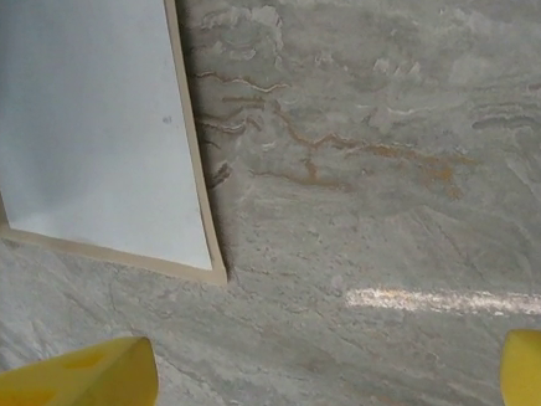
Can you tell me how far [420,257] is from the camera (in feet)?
0.525

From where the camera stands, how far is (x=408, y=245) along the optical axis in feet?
0.530

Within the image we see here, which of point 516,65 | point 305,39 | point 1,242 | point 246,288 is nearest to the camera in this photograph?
point 516,65

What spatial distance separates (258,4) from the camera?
0.174 meters

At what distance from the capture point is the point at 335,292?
0.617ft

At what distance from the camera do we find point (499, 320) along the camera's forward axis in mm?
148

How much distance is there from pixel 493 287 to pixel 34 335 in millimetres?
355

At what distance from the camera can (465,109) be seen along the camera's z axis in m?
0.136

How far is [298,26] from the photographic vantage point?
0.545 feet

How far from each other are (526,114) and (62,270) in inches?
11.70

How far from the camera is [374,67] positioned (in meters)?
0.152

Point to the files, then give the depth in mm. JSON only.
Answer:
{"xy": [61, 61], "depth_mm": 267}

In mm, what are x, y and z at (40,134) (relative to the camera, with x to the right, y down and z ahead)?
(-137, -41, 303)

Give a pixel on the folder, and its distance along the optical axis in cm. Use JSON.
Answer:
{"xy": [191, 185], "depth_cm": 22.5}

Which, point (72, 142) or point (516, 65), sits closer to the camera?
point (516, 65)

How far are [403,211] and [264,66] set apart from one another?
7.4 centimetres

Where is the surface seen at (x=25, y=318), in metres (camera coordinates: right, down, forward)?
(-0.185, 0.087, 0.394)

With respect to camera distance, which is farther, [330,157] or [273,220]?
[273,220]

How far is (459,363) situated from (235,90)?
13.0 cm
